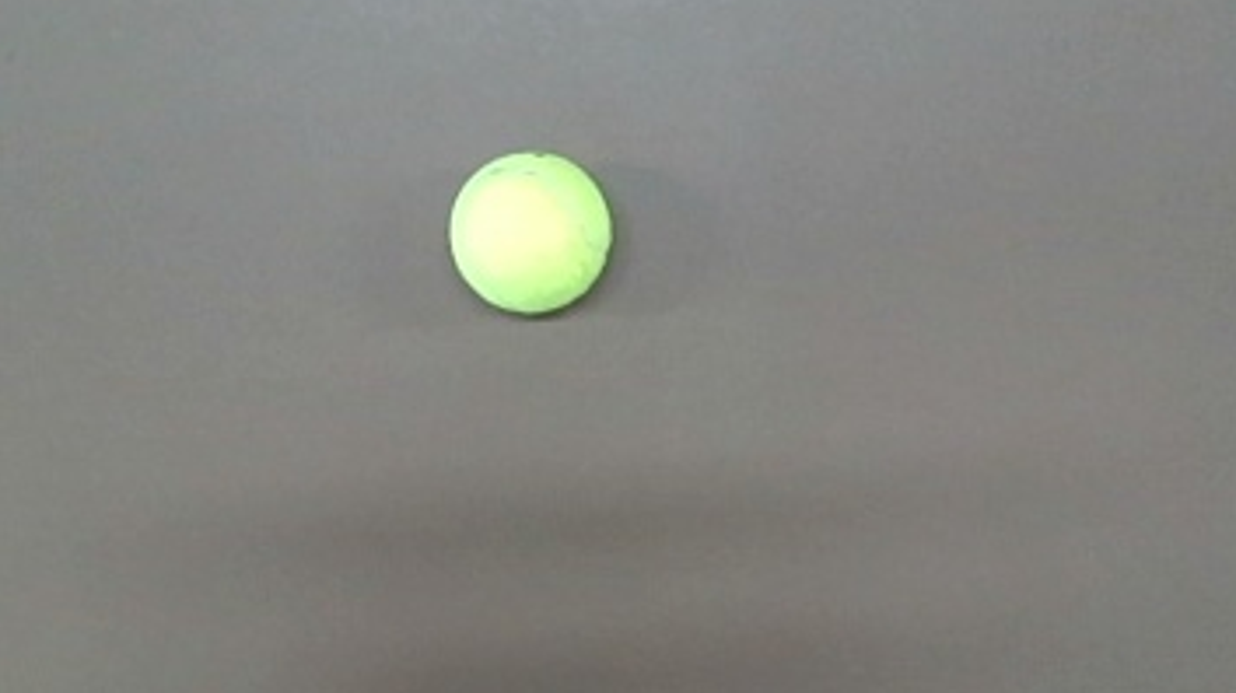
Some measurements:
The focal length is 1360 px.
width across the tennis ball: 65 millimetres
